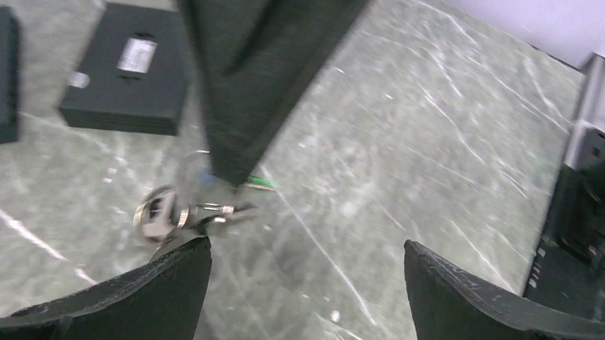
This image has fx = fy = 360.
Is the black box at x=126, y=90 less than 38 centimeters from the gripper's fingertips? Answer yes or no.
yes

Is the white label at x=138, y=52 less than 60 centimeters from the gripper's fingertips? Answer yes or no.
yes

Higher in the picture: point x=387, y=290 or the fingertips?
the fingertips

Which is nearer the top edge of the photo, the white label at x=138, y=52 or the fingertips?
the white label at x=138, y=52

